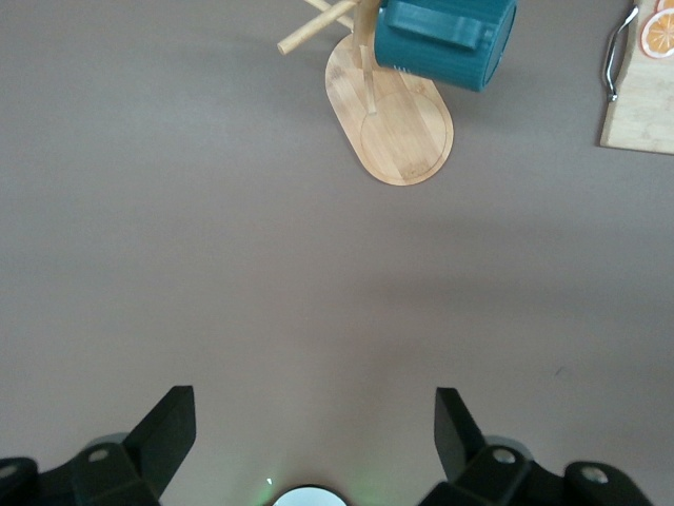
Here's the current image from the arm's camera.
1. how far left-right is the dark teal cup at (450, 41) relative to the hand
9.3 cm to the right
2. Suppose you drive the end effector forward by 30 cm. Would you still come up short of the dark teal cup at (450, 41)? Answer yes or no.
no
